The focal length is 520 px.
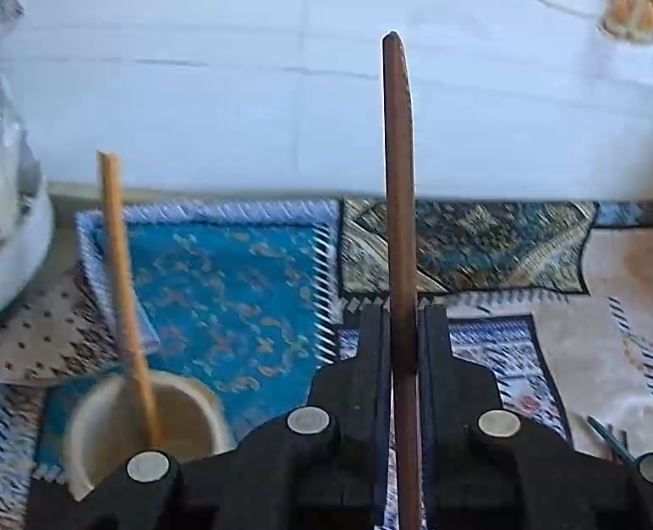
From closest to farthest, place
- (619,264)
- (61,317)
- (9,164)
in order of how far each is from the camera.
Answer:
(9,164)
(61,317)
(619,264)

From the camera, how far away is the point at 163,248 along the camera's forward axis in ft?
1.522

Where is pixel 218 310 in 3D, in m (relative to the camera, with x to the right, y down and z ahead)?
(-0.090, 0.039, 0.429)

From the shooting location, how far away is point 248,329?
1.374 ft

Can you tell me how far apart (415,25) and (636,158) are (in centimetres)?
24.8

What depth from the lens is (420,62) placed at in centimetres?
35.1

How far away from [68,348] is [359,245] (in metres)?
0.272

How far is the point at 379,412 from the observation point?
3.49 inches

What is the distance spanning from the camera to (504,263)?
0.483 metres

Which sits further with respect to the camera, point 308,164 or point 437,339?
point 308,164

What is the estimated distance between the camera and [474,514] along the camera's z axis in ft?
0.228

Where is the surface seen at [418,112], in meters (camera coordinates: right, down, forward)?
(0.070, -0.118, 0.384)

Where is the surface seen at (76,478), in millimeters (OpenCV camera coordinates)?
(-135, 116, 238)

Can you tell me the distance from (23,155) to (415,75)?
304 mm

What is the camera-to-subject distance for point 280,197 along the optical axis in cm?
45.0

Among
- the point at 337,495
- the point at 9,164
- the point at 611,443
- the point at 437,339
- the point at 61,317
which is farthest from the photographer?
the point at 61,317

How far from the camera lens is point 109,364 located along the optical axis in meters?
0.384

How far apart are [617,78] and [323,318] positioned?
12.32 inches

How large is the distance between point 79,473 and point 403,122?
24.0 cm

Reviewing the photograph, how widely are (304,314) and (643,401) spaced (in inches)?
12.01

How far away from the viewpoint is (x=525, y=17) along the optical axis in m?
0.319

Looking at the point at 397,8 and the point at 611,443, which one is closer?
the point at 397,8

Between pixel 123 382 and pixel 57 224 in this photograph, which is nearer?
pixel 123 382
